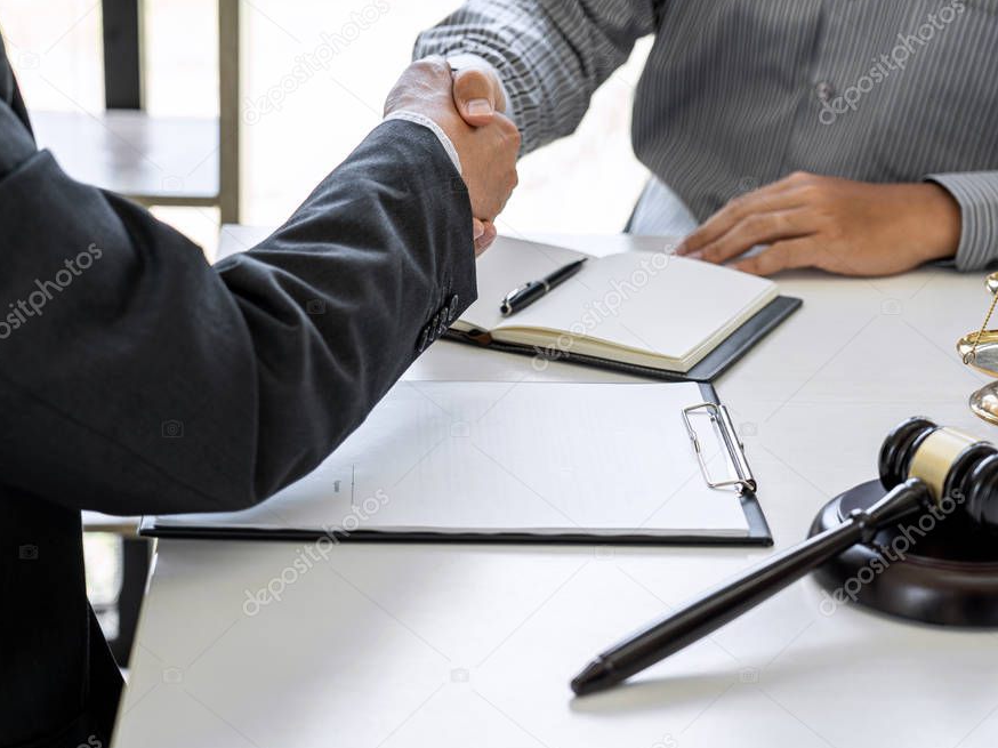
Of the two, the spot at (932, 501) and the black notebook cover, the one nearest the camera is the spot at (932, 501).
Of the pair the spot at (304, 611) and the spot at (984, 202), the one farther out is the spot at (984, 202).
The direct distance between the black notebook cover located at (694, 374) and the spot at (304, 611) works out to 303 millimetres.
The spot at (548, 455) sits 917 millimetres from the camera.
